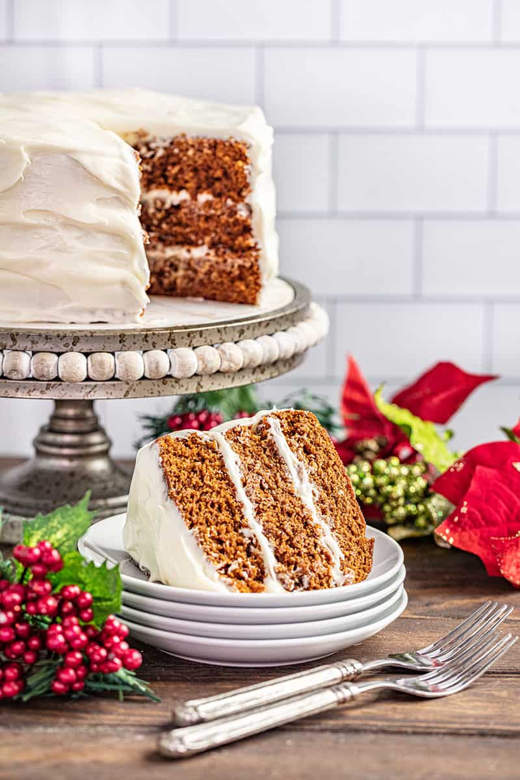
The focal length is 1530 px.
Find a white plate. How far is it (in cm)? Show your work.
Pixel: (211, 598)
Edge pixels: (80, 551), (387, 582)
Size in the image = √((387 - 80)² + (582 - 551)²) = 309 px
Actual size ≈ 15.5 cm
Depth = focal length · actual size / size in the image = 1530 · 15.5 / 309 = 76.7 cm
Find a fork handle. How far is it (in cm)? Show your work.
Pixel: (254, 721)
Edge pixels: (159, 749), (372, 684)
Size in the image = √((372 - 159)² + (749 - 684)²) = 223 px
Actual size ≈ 10.2 cm
Depth = focal length · actual size / size in the image = 1530 · 10.2 / 223 = 70.0 cm
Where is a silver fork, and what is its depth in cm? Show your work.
Pixel: (346, 669)
Edge pixels: (173, 718), (510, 613)
Size in the image = √((510 - 173)² + (718 - 613)²) = 353 px
Actual size ≈ 17.0 cm
Depth = focal length · actual size / size in the image = 1530 · 17.0 / 353 = 73.7 cm
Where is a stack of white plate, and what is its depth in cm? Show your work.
Pixel: (252, 613)
Edge pixels: (123, 604), (397, 615)
Size in the image = √((397 - 123)² + (615 - 604)²) = 274 px
Actual size ≈ 13.5 cm
Depth = focal length · actual size / size in the image = 1530 · 13.5 / 274 = 75.4 cm
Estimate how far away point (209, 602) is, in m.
0.750
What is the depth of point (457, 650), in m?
0.792
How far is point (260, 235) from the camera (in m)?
1.068
